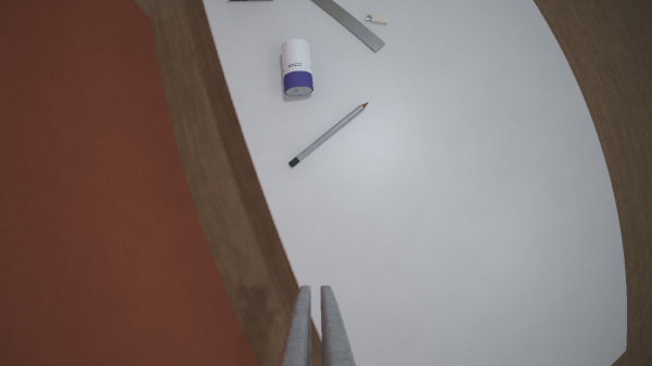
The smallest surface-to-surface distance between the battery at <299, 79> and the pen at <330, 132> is 1.8in.
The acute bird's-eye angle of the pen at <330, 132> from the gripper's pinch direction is 39 deg.
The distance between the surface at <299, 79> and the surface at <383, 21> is 5.7in.
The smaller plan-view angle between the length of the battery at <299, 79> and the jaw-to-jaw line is 85 deg.
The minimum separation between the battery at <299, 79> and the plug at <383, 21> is 3.5in.
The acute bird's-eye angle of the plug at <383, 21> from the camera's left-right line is 7 deg.
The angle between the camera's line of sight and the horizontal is 86 deg.
